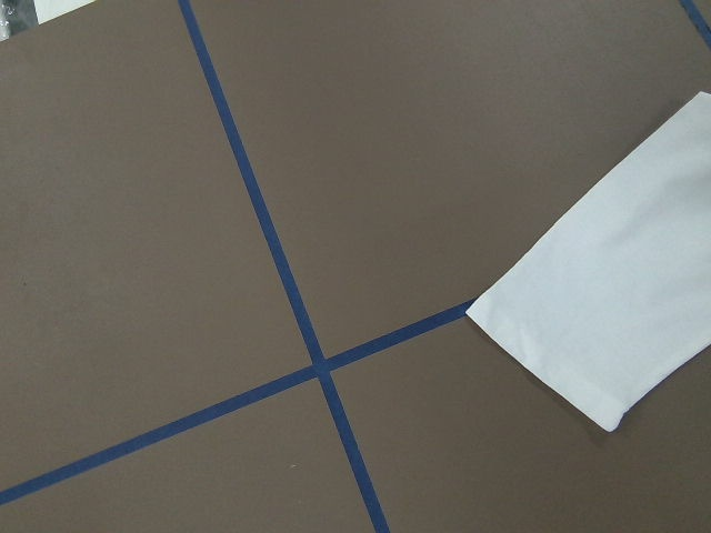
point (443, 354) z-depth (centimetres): 39
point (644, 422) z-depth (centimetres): 37
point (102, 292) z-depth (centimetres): 42
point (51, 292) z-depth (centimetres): 43
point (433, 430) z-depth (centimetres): 38
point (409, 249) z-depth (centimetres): 41
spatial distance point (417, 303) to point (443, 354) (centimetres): 4
